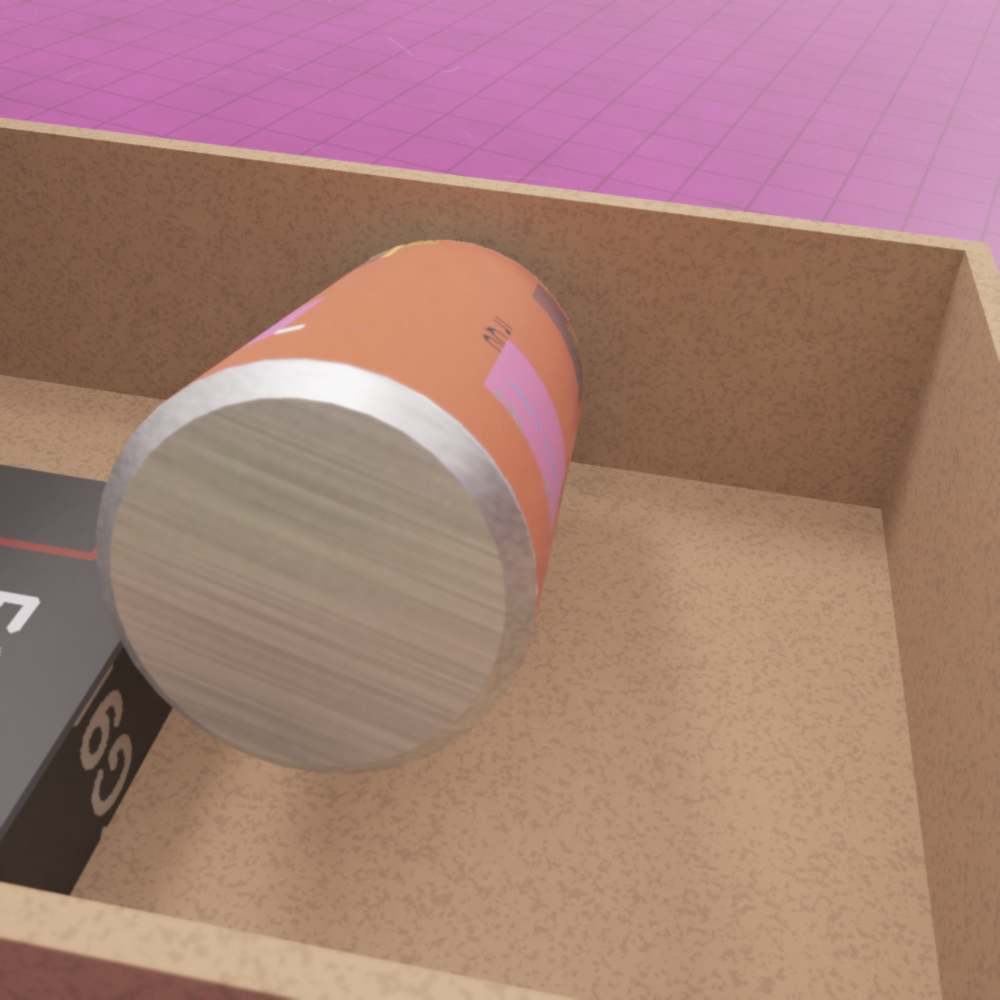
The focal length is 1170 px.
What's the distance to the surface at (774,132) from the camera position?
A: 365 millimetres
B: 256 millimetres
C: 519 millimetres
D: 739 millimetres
C
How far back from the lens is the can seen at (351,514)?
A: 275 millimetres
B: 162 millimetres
B
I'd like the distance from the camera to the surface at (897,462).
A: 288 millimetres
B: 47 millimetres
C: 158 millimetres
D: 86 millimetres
A
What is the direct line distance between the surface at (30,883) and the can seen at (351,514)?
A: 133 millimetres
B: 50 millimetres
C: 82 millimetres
C
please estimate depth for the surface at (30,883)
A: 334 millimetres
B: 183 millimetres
B
